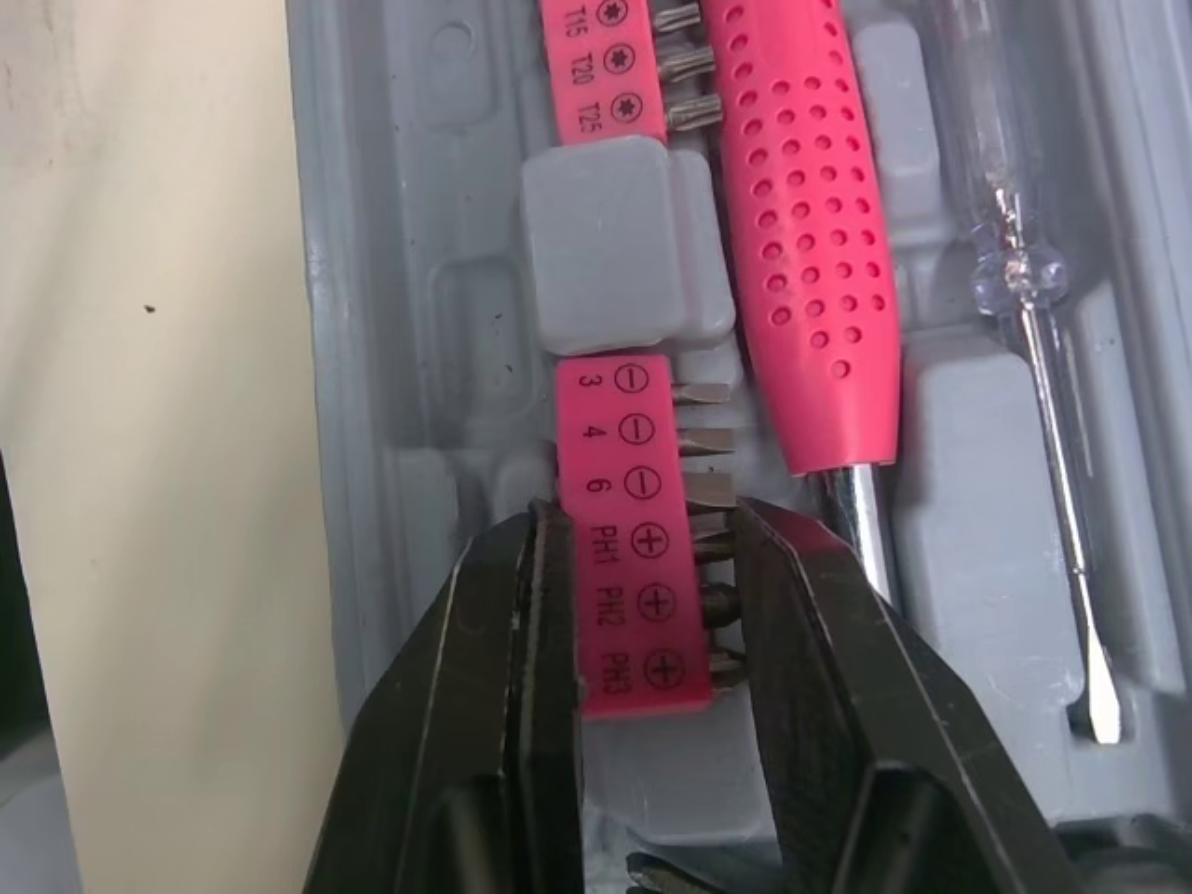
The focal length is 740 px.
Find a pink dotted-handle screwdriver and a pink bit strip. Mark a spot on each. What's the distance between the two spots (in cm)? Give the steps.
Pink dotted-handle screwdriver: at (803, 243), depth ≈ 10.0 cm
Pink bit strip: at (630, 505), depth ≈ 9.5 cm
Difference across the image ≈ 4.3 cm
Depth difference = 10.0 − 9.5 = 0.5 cm
Straight-line distance = √(difference across the image² + depth difference²) = √(4.3² + 0.5²) = 4.3 cm
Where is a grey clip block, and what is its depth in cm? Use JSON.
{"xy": [604, 252], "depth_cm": 10.0}
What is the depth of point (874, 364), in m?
0.098
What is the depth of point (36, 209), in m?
0.138
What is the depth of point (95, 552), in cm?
13.1
